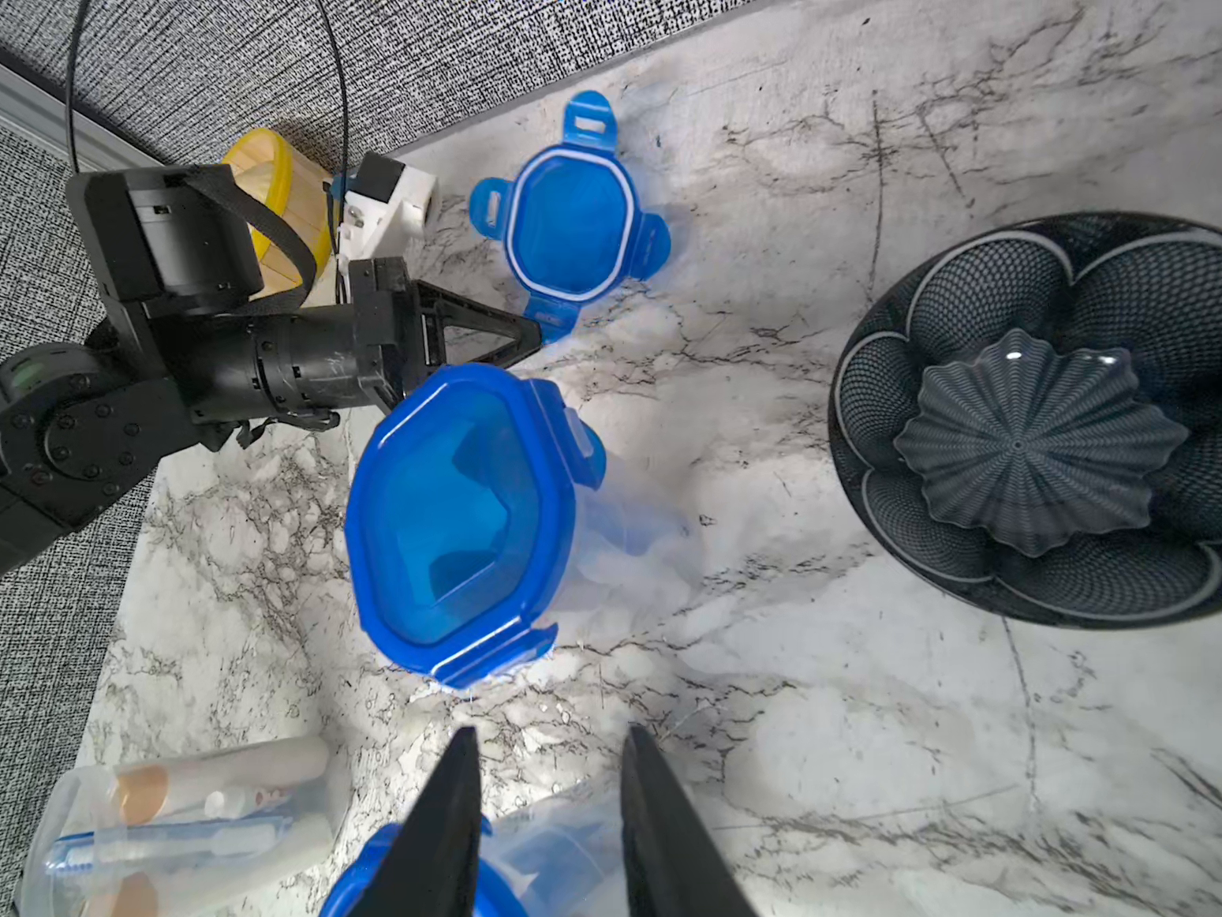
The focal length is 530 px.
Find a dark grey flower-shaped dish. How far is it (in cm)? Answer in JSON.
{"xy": [1078, 409], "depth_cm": 18.3}
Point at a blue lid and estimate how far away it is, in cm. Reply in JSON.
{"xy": [478, 458], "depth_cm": 16.9}
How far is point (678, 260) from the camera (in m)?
0.306
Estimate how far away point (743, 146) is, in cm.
30.0
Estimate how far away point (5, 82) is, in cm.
53.2
